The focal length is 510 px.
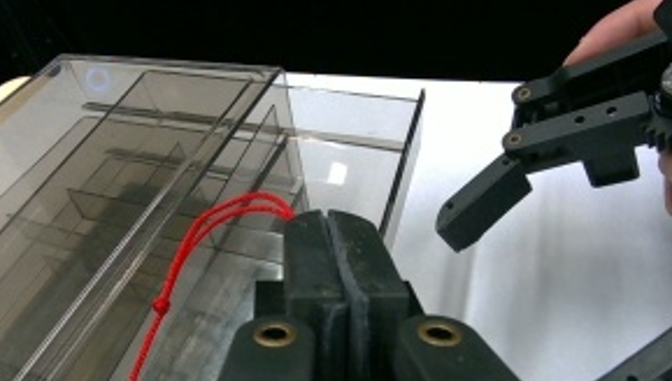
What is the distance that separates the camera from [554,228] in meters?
0.282

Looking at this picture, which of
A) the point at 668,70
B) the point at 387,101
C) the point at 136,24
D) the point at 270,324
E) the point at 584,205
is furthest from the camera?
the point at 136,24

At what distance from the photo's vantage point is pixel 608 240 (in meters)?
0.273

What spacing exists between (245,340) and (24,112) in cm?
23.5

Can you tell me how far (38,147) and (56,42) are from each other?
1223mm

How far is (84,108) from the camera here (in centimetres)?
27.3

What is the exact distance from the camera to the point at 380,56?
1.040m

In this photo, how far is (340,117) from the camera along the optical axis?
0.233 metres

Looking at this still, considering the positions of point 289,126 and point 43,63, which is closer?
point 289,126

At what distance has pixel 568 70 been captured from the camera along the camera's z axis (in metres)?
0.206

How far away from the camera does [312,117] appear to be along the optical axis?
23.8 cm

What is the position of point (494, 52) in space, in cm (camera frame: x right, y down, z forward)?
(28.1, -24.8, 95.4)

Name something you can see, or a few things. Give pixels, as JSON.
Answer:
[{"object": "thin red string", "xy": [161, 307]}]

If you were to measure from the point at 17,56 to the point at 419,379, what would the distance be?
4.782 feet

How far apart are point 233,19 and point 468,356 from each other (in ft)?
3.704

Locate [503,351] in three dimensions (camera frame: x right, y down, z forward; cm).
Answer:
(7.5, 7.4, 23.3)

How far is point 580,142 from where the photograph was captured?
0.197 metres

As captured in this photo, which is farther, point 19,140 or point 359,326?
point 19,140
